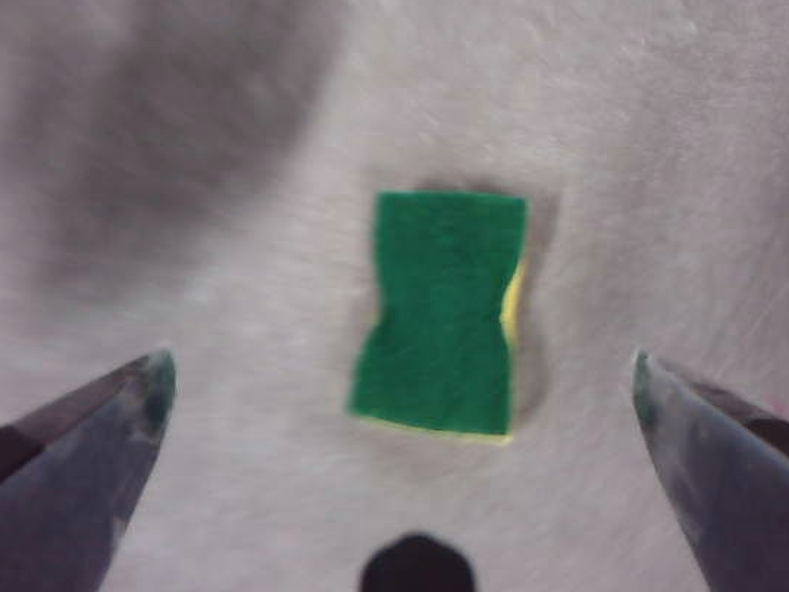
Compared with the fingertips, the cloth at (440,313) sits off to the side by 1.4cm to the right.
The forward distance from the fingertips along the gripper's pointing direction to the cloth at (440,313) is 12.8cm.
